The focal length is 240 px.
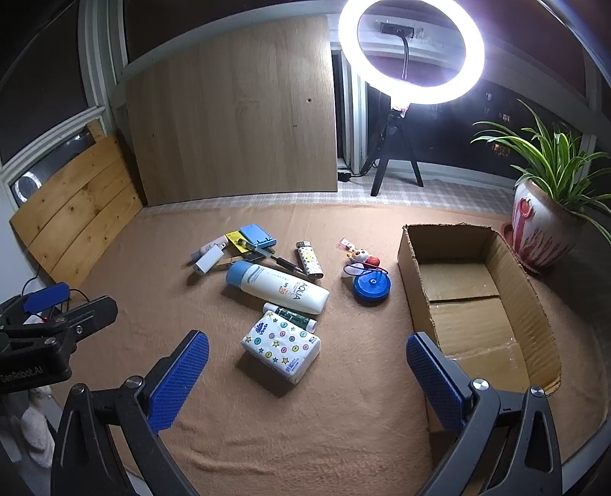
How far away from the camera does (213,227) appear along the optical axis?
1.487 ft

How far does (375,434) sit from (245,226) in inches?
15.81

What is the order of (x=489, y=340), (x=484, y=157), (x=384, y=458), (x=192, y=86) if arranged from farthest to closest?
(x=484, y=157)
(x=192, y=86)
(x=489, y=340)
(x=384, y=458)

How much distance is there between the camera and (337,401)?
0.216 meters

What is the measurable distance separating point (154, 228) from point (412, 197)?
2.015 ft

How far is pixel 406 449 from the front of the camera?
16.6cm

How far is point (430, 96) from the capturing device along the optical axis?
31.1 cm

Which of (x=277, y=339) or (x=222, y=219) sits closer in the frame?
(x=277, y=339)

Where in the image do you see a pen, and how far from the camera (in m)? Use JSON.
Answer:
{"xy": [267, 255], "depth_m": 0.361}

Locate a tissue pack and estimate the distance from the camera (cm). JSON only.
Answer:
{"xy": [281, 346], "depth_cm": 23.8}

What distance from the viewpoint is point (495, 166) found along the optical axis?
0.498 metres

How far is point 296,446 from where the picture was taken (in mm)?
184

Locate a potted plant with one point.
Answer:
[546,214]

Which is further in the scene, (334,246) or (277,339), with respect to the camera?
(334,246)

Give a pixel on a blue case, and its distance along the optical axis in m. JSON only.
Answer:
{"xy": [258, 235], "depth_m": 0.403}

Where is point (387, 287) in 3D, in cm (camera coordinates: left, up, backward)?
(-10.5, -3.0, -29.5)

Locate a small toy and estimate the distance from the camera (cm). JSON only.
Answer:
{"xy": [363, 258], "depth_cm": 33.1}

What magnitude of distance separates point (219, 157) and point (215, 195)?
0.103m

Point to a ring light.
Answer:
[411, 52]

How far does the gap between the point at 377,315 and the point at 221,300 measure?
0.706 feet

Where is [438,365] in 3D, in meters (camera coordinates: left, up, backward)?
(-0.051, -0.039, -0.075)

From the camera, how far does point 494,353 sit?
0.210m

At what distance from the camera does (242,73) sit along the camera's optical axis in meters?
0.363
